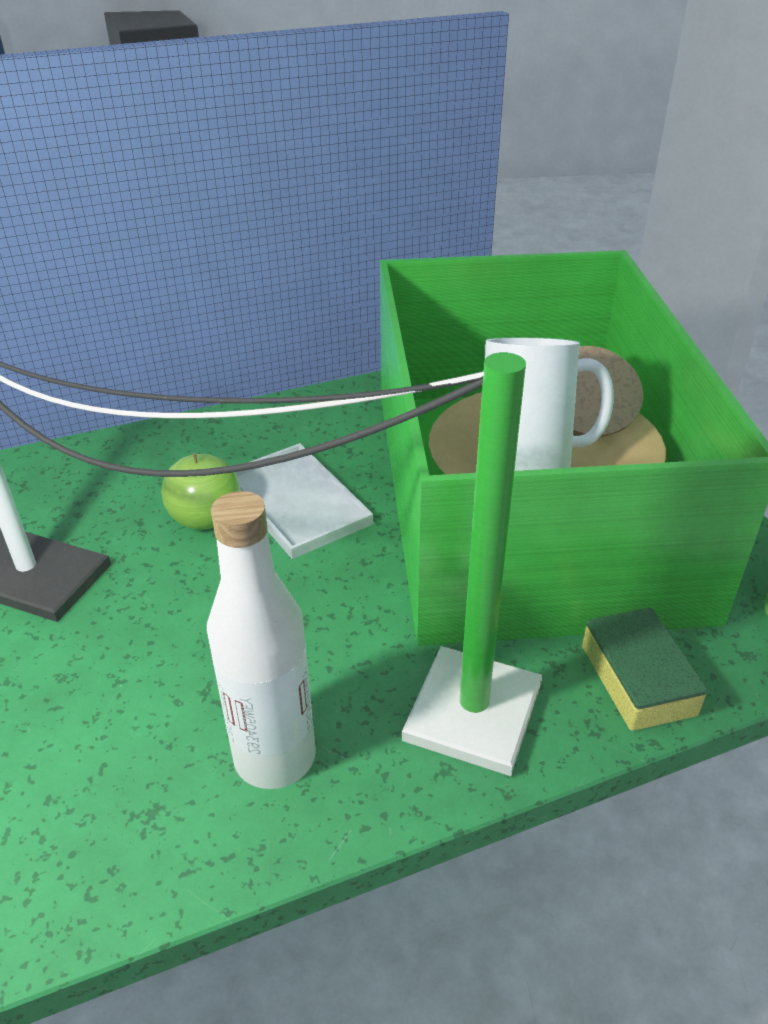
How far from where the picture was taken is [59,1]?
2888mm

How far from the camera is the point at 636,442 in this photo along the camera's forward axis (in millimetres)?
774

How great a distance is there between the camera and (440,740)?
2.039ft

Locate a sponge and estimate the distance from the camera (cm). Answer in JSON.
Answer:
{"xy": [643, 668], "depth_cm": 64.9}

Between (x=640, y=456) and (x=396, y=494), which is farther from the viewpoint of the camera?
(x=396, y=494)

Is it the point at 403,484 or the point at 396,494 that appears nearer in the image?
the point at 403,484

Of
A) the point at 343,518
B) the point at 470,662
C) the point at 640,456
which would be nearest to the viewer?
the point at 470,662

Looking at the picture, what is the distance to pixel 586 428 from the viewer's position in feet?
2.59

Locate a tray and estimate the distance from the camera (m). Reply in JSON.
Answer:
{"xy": [304, 503], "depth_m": 0.852}

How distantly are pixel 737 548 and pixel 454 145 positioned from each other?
28.13 inches

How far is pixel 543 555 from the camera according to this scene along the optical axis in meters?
0.66

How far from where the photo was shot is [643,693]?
631mm

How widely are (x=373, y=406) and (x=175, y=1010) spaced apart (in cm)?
77.4

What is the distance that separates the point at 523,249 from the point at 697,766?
6.489 ft

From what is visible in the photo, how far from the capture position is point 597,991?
107.2 centimetres

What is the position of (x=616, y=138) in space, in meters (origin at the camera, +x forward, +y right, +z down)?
(3.326, 0.895, -1.438)

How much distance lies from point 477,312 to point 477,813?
546 mm

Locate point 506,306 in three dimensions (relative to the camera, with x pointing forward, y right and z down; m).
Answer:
(0.934, 0.132, -0.222)

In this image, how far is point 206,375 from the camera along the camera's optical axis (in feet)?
3.94
